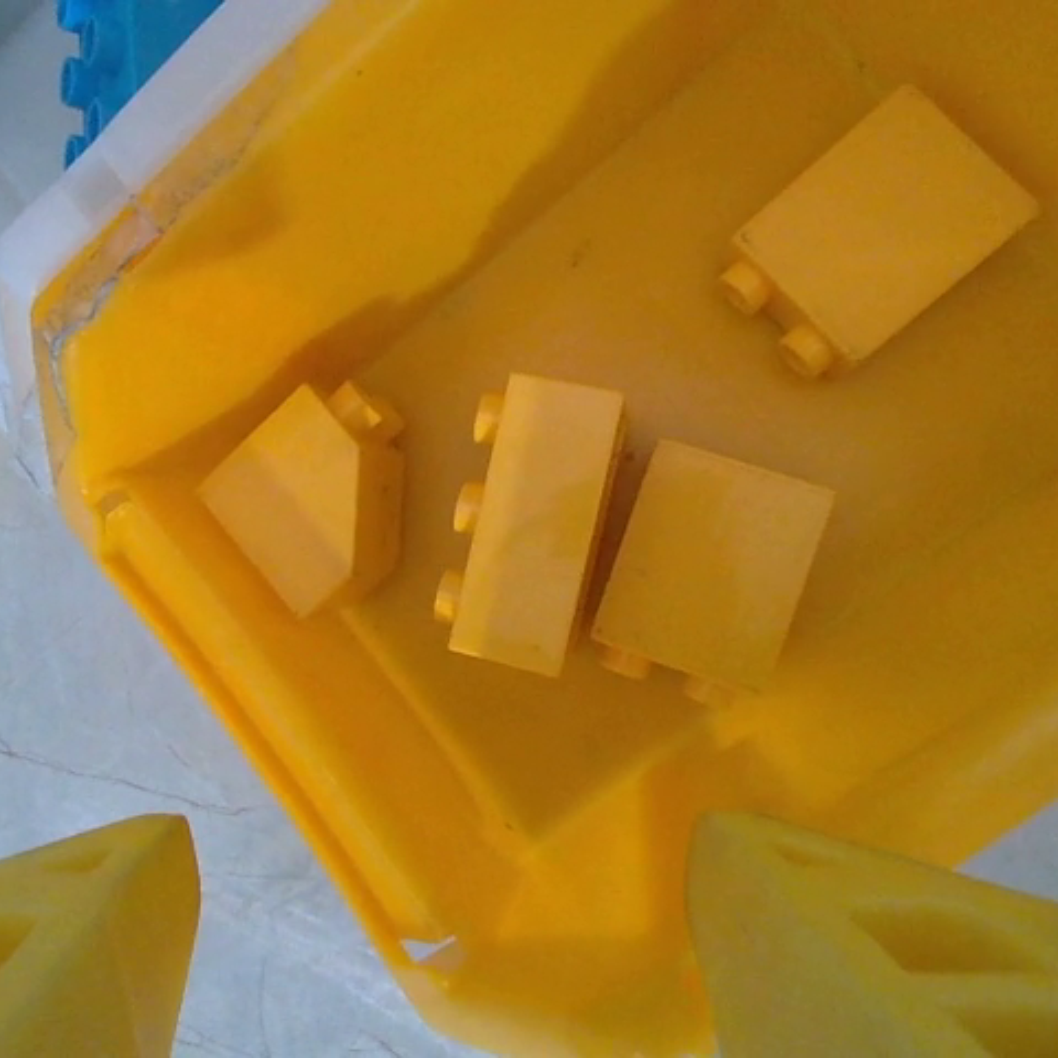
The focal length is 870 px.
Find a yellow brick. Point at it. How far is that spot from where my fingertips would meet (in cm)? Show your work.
Where the fingertips would meet: pixel (440, 858), depth ≈ 9.3 cm
Yellow brick: pixel (904, 208), depth ≈ 14.6 cm
Forward = object depth − fingertip depth = 14.6 − 9.3 = 5.3 cm
Right of the fingertips ≈ 8.0 cm
Down from the fingertips ≈ -9.0 cm
Straight-line distance = √(forward² + right² + down²) = √(5.3² + 8.0² + (-9.0)²) = 13.2 cm
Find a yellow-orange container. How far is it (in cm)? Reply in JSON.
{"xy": [452, 197], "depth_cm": 14.9}
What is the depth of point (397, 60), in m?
0.110
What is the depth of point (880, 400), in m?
0.161
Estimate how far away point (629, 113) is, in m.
0.164
